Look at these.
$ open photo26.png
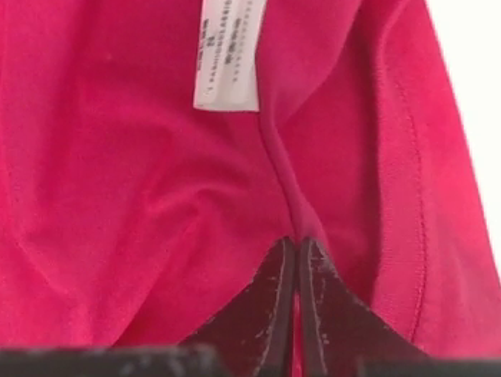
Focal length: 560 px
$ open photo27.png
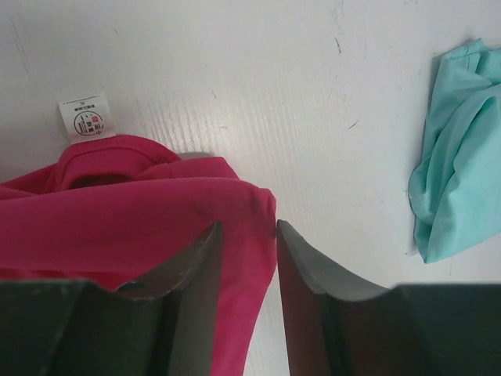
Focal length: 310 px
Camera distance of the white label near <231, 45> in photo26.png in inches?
6.2
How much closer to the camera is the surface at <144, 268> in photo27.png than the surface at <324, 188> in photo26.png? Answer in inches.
1.0
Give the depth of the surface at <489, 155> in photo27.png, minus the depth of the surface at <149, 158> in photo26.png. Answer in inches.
4.3
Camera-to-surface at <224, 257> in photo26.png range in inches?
7.3
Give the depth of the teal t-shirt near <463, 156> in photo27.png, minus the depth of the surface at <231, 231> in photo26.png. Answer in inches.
4.1
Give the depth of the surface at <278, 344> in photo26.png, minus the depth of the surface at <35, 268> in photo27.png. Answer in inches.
-2.1
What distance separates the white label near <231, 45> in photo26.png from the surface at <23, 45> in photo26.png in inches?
2.3
